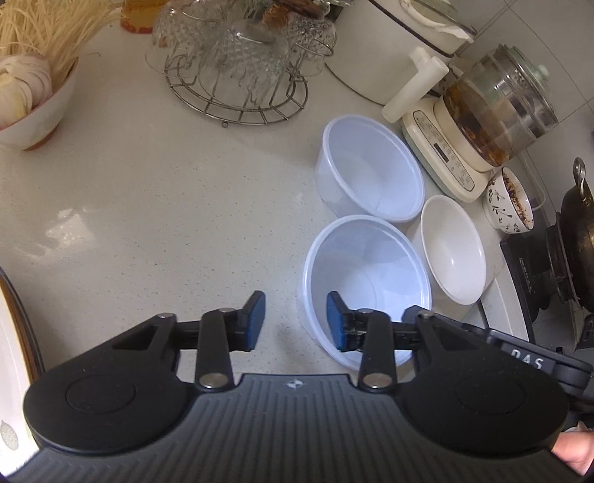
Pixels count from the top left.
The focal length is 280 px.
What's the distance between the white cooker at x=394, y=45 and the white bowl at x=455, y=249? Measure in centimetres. Approximately 26.2 centimetres.
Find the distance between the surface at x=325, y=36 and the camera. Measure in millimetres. It's roughly 243 millimetres from the lens.
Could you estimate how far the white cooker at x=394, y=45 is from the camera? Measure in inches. Somewhere near 10.7 inches.
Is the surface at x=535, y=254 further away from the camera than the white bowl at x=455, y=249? Yes.
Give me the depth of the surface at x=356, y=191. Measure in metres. It's 0.283 metres away.
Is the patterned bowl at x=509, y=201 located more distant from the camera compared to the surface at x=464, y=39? Yes.
